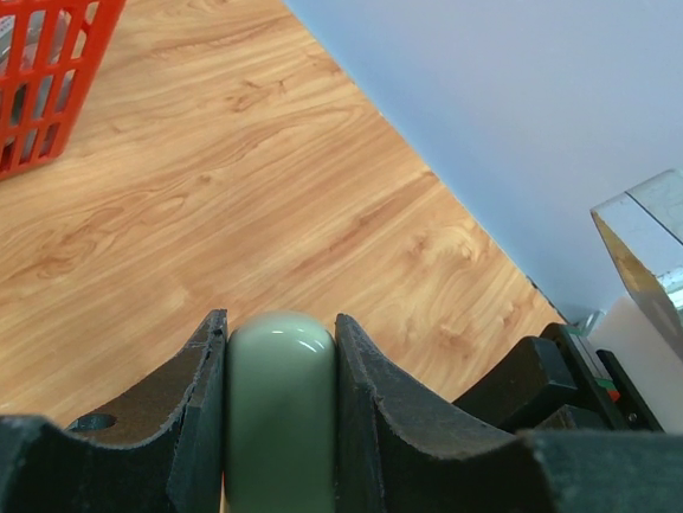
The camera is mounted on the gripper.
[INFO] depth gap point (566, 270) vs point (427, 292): 0.139 m
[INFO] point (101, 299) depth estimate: 0.338 m
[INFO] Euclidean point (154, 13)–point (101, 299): 0.317 m
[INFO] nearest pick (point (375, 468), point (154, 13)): Point (375, 468)
